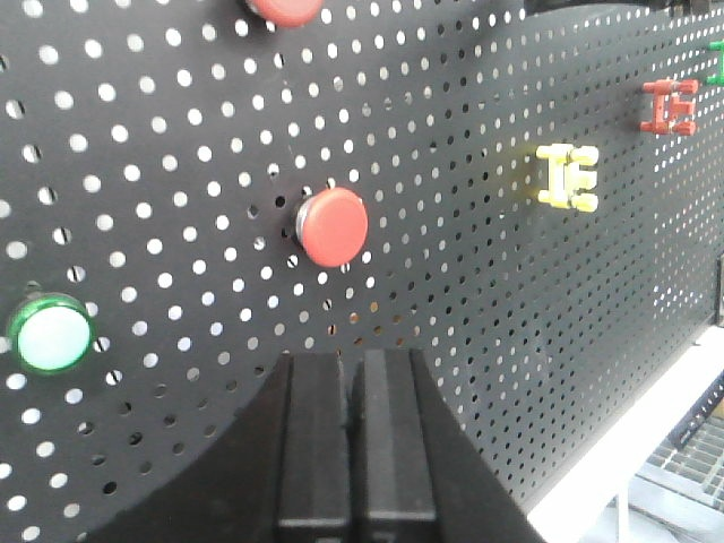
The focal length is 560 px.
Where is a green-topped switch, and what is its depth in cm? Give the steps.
Pixel: (51, 333)
Edges: (23, 303), (80, 360)
Size in the image = √((80 − 23)² + (360 − 303)²) = 81 px
Actual size ≈ 2.9 cm
Distance from the camera = focal length × actual size / size in the image = 560 × 2.9 / 81 = 20.0 cm
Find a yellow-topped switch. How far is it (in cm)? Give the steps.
Pixel: (569, 181)
Edges: (566, 208), (568, 143)
Size in the image = √((568 − 566)² + (208 − 143)²) = 65 px
Actual size ≈ 4.4 cm
Distance from the camera = focal length × actual size / size in the image = 560 × 4.4 / 65 = 37.9 cm
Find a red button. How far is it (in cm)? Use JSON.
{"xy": [333, 217], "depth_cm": 26.8}
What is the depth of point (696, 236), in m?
0.621
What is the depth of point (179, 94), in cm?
23.7
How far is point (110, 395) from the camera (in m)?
0.239
